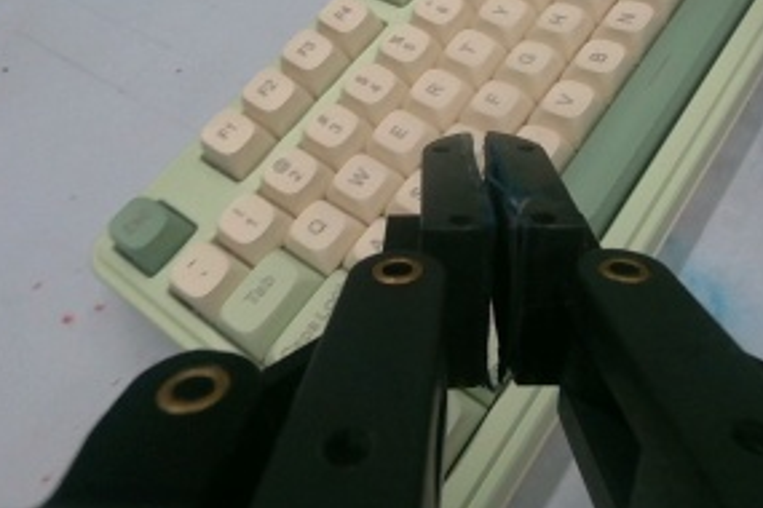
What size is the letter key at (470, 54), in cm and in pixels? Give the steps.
True size ≈ 1.6 cm
Edges: (451, 43), (493, 68)
Size in the image = √((493 − 451)² + (68 − 43)²) = 49 px
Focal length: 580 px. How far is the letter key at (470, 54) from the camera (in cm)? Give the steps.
Distance = focal length × true size ÷ size in the image = 580 × 1.6 ÷ 49 = 18.9 cm
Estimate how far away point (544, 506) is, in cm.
14.4
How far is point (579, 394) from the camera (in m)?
0.083
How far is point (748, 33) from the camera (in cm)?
18.0
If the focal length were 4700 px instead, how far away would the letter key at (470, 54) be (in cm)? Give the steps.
Distance = focal length × true size ÷ size in the image = 4700 × 1.6 ÷ 49 = 153.5 cm
